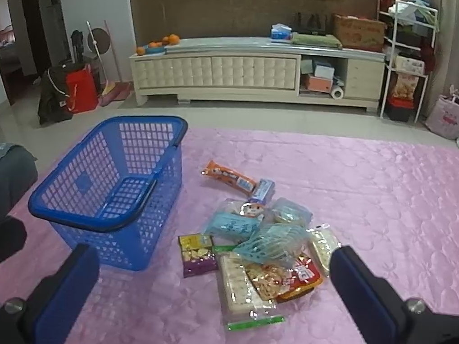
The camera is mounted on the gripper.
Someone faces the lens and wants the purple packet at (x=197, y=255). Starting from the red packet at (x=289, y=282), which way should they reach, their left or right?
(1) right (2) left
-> 1
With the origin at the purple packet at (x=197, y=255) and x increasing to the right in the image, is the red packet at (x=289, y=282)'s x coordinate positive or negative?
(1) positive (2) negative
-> 1
